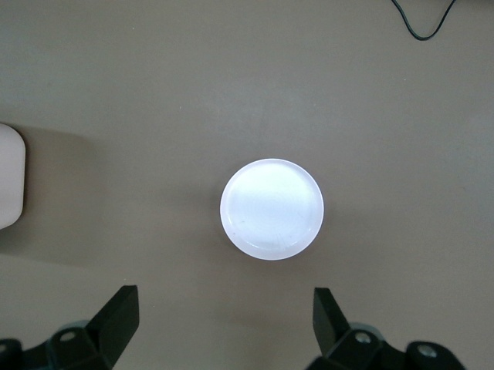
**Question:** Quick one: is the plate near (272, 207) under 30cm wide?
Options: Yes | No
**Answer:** Yes

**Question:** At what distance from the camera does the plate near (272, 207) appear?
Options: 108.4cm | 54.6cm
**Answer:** 54.6cm

